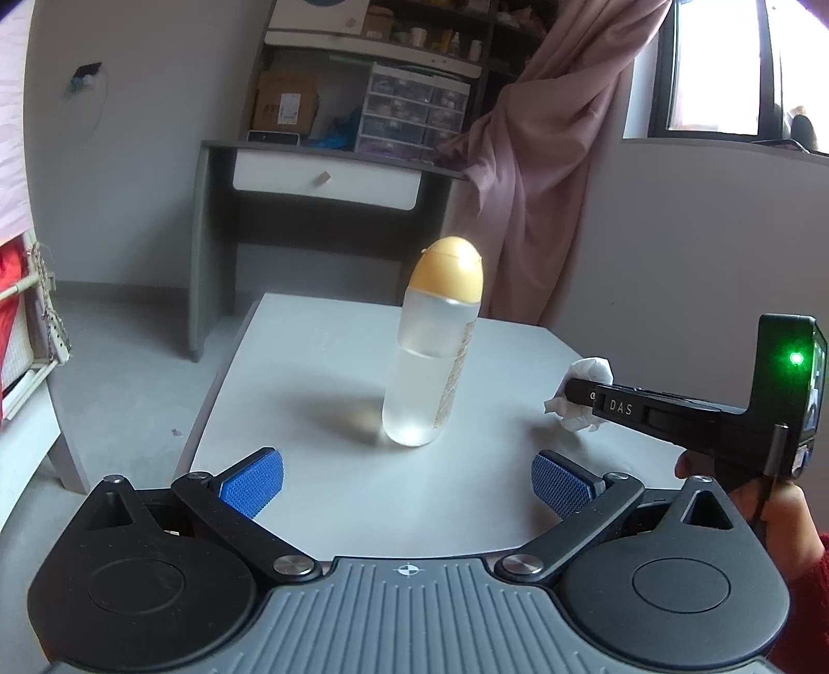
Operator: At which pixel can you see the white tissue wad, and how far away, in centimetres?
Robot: (593,369), 28.1 centimeters
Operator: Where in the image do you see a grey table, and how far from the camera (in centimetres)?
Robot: (290,363), 32.5 centimeters
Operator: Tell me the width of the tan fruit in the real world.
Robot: Not visible
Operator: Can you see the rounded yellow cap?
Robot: Yep
